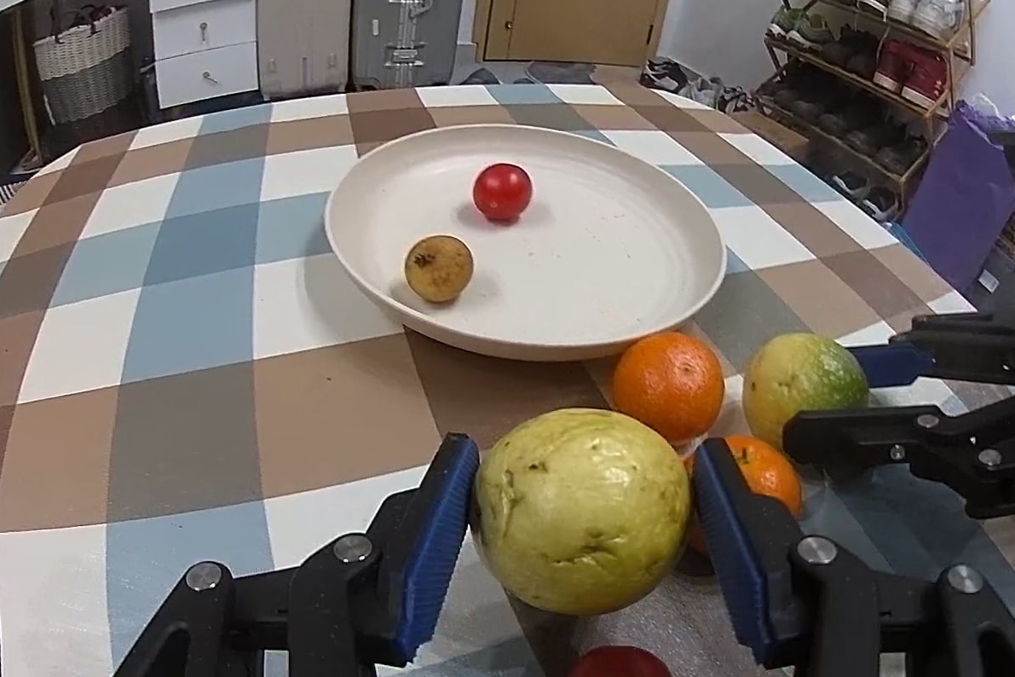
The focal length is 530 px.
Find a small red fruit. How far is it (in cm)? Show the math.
Location: (502, 190)
Opposite edges: (494, 223), (509, 164)
Apparent size = sqrt((509 - 494)^2 + (223 - 164)^2) = 61 px
Physical size ≈ 3.8 cm
Distance from the camera = focal length * physical size / apparent size = 530 * 3.8 / 61 = 33.0 cm
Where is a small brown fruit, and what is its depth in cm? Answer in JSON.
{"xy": [440, 268], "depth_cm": 24.8}
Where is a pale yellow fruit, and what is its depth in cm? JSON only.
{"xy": [583, 509], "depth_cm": 9.6}
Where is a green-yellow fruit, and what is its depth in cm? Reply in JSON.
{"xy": [804, 384], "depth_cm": 19.6}
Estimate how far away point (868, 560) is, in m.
0.19
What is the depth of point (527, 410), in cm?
22.5
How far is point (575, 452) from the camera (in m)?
0.10
